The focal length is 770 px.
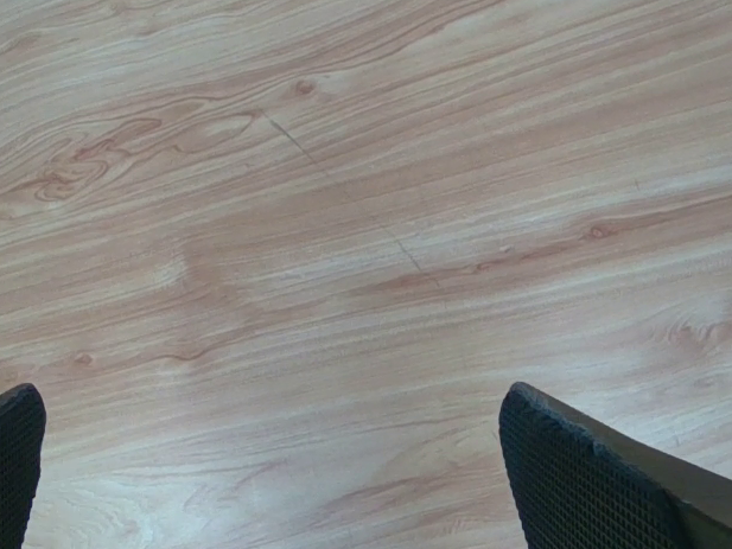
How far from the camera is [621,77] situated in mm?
369

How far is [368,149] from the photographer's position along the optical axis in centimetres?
38.3

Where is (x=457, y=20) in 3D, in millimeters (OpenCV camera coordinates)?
(44, -124, 387)

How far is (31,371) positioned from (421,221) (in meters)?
0.221

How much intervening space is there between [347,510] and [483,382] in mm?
87

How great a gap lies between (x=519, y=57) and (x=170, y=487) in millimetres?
270

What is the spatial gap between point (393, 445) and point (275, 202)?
133mm

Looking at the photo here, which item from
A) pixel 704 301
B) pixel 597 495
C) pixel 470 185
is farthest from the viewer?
pixel 470 185

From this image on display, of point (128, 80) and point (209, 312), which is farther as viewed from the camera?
point (128, 80)

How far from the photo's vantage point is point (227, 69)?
1.322 feet

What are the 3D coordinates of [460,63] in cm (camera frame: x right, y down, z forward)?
(4.5, -10.2, 38.3)

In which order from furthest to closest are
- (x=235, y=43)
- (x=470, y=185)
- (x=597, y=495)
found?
(x=235, y=43)
(x=470, y=185)
(x=597, y=495)

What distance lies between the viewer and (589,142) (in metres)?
0.367

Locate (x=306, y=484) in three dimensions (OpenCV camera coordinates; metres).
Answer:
(-0.029, 0.100, 0.360)

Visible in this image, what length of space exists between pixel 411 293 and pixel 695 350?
0.124 metres

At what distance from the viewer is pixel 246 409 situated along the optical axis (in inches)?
14.59

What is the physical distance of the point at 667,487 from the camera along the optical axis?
93 millimetres

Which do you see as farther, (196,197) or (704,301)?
(196,197)

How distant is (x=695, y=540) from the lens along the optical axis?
0.270 ft

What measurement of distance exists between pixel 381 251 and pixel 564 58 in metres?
0.124

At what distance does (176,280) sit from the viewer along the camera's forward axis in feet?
1.272

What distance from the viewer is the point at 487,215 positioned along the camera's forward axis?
1.208 feet
